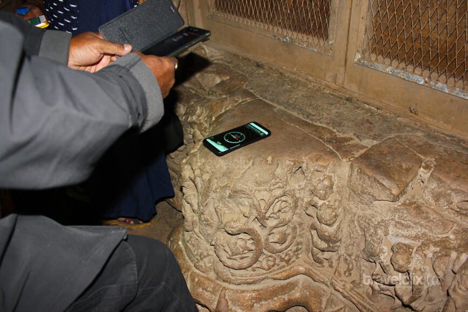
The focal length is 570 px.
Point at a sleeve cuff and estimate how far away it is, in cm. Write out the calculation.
Location: (146, 88)
Edges: (131, 53), (158, 121)
Apparent size = √((158 − 131)² + (121 − 53)²) = 73 px
Real size ≈ 12.5 cm
Depth = focal length × real size / apparent size = 570 × 12.5 / 73 = 97.6 cm
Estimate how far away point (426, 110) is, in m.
1.338
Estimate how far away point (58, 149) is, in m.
0.856
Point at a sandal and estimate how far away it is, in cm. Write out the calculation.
Location: (127, 222)
Edges: (102, 221), (150, 224)
Apparent size = √((150 − 102)² + (224 − 221)²) = 48 px
Real size ≈ 14.7 cm
Depth = focal length × real size / apparent size = 570 × 14.7 / 48 = 174.6 cm
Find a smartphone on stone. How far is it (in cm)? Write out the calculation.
Location: (236, 138)
Edges: (206, 147), (267, 129)
Apparent size = √((267 − 206)² + (147 − 129)²) = 64 px
Real size ≈ 14.6 cm
Depth = focal length × real size / apparent size = 570 × 14.6 / 64 = 130.0 cm
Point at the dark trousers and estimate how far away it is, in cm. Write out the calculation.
Location: (138, 280)
Edges: (67, 310), (181, 274)
Apparent size = √((181 − 67)² + (310 − 274)²) = 120 px
Real size ≈ 23.3 cm
Depth = focal length × real size / apparent size = 570 × 23.3 / 120 = 110.7 cm
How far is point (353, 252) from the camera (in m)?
1.302
